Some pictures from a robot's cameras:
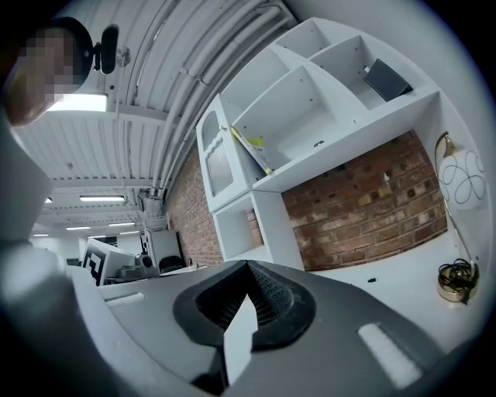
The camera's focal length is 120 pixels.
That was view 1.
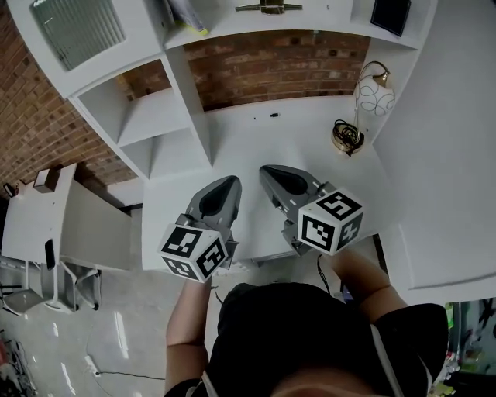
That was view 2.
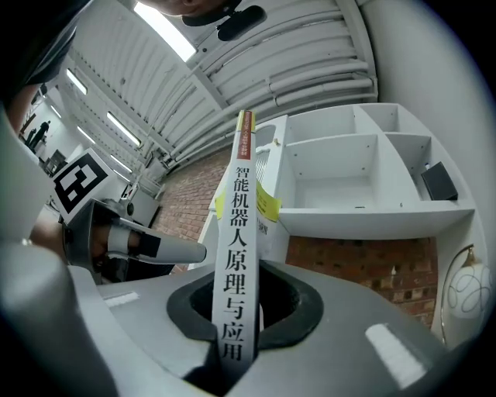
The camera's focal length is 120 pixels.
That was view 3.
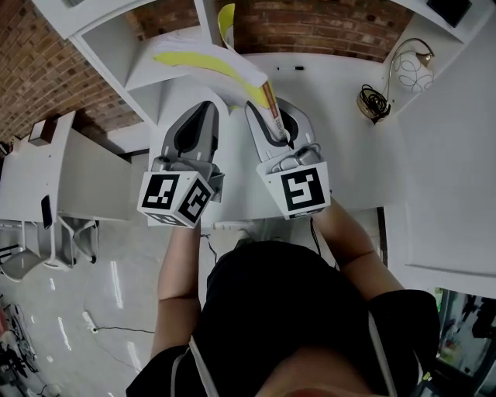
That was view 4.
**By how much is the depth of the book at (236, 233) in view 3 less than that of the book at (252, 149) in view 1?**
31.3 cm

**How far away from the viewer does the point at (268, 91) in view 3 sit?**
approximately 92.6 cm

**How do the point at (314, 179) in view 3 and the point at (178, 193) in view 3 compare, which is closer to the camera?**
the point at (314, 179) in view 3

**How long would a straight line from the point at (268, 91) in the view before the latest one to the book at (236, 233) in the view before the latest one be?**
approximately 142.1 cm

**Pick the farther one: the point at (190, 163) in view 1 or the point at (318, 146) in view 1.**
the point at (190, 163) in view 1

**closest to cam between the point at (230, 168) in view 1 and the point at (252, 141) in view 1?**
the point at (230, 168) in view 1

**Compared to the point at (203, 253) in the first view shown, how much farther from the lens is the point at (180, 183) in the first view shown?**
approximately 58.3 cm

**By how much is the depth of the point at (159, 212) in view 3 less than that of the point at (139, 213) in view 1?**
163.5 cm

